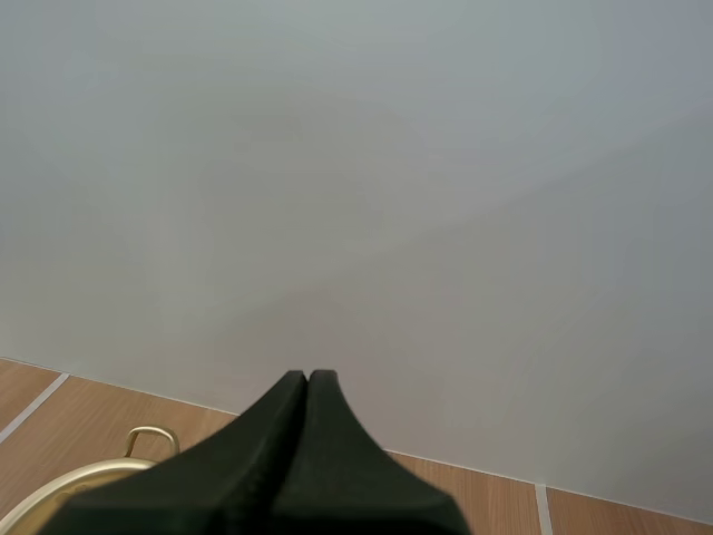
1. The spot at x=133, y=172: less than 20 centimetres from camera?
no
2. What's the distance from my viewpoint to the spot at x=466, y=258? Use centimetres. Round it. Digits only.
35
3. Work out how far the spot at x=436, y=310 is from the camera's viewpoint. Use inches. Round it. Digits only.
15
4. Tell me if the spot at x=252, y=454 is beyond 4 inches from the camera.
no
